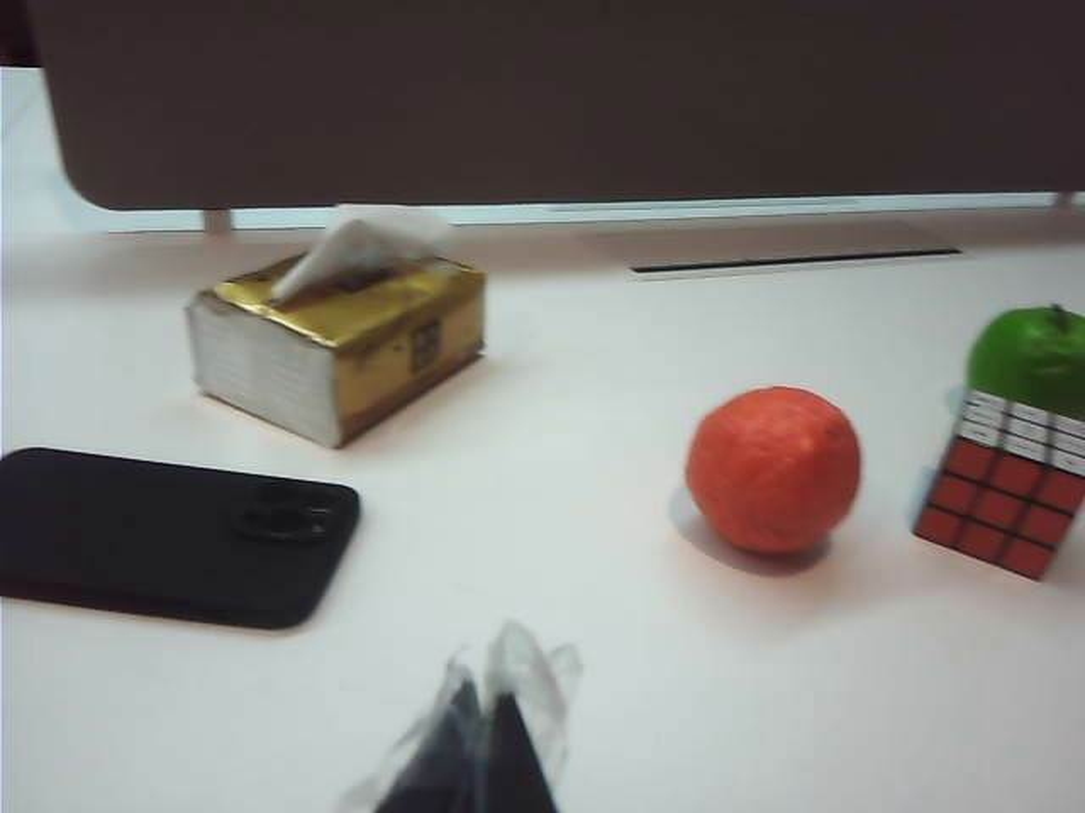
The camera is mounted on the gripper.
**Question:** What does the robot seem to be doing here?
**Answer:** The gripper appears to be about to pick up one of the objects on the white table.

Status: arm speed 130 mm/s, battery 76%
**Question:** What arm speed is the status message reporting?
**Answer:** The reported arm speed is 130 mm/s.

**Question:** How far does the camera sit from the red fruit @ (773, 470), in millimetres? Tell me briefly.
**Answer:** The red fruit @ (773, 470) is at a depth of 309 millimeters.

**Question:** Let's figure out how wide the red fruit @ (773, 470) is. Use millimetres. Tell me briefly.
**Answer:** The real width of the red fruit @ (773, 470) is roughly 72 millimeters.

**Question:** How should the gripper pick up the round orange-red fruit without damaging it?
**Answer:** Gently, around its sides

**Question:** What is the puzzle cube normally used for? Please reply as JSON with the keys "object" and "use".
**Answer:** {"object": "puzzle cube", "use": "twisting its sides to match up the colours"}

